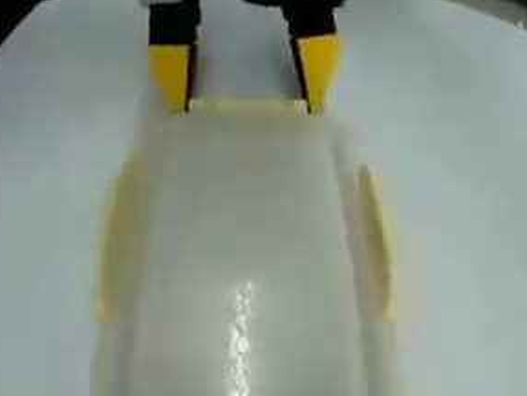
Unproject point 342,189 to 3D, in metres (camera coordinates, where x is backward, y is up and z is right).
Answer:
(-0.179, 0.005, 0.037)

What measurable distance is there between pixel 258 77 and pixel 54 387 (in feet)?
0.684

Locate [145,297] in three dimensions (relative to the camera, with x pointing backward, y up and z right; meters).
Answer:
(-0.138, -0.036, -0.045)

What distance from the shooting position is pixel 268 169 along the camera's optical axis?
18.2 cm

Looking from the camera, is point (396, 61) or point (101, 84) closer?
point (101, 84)

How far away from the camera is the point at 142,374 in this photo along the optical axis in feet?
0.391

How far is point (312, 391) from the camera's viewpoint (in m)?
0.118

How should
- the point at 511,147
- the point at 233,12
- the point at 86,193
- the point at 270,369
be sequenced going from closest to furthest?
the point at 270,369
the point at 86,193
the point at 511,147
the point at 233,12

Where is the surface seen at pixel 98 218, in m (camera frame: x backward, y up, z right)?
(-0.166, -0.007, -0.075)

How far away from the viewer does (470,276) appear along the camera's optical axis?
158mm

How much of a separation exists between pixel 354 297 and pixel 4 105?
26.4 centimetres

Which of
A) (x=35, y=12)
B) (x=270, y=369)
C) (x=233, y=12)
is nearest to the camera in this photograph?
(x=270, y=369)

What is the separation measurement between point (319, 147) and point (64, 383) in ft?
0.516

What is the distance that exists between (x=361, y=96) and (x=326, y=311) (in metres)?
0.153

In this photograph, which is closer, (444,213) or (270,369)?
(270,369)

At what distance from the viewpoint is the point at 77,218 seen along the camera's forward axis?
0.547ft

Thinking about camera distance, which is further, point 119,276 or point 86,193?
point 86,193

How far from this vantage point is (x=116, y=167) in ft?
0.617

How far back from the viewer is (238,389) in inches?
4.63

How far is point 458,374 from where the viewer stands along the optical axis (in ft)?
0.420

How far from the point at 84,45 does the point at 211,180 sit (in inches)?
8.11

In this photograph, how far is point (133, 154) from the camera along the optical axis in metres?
0.194

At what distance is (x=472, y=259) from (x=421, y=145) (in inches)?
2.99
